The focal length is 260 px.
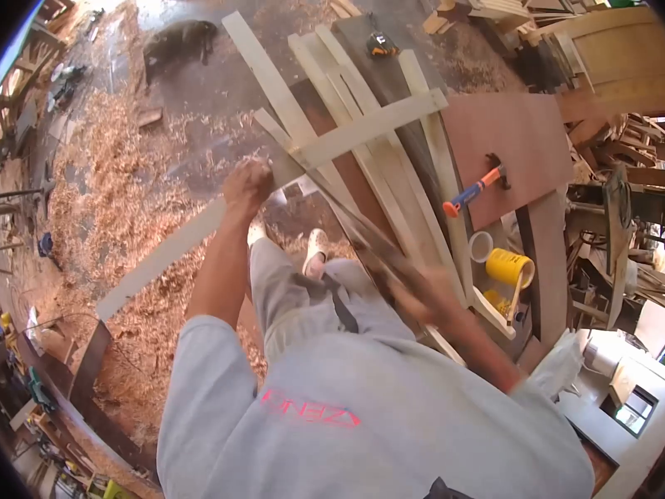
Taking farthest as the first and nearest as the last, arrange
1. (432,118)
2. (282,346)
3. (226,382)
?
(432,118) → (282,346) → (226,382)

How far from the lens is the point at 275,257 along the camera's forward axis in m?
0.68

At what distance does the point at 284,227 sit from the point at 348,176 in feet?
2.86

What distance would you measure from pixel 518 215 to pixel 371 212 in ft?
2.01

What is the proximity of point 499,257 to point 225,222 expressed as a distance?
27.52 inches

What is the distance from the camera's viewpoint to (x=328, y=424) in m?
0.20

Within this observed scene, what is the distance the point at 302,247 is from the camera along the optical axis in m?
1.44

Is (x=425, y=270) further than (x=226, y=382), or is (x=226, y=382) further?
(x=425, y=270)

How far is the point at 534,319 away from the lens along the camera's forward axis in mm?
846

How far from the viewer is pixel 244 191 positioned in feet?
1.47

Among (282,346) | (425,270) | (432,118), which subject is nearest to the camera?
(282,346)

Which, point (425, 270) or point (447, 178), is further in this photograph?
point (425, 270)

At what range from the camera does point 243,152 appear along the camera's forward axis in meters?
1.28

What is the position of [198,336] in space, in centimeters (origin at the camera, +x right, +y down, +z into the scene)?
(-16.2, 10.2, 26.4)

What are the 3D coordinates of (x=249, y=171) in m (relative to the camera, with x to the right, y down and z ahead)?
(-0.156, -0.146, 0.451)

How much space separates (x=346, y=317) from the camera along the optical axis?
1.579 feet

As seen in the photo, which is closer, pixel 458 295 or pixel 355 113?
pixel 355 113

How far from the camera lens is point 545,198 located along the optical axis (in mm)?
717

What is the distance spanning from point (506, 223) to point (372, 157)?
854mm

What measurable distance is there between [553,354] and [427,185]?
111.5 cm

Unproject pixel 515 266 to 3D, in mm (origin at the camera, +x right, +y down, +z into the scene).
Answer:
(499, 45, 571)

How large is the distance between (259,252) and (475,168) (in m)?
0.68

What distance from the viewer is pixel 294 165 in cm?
49.8
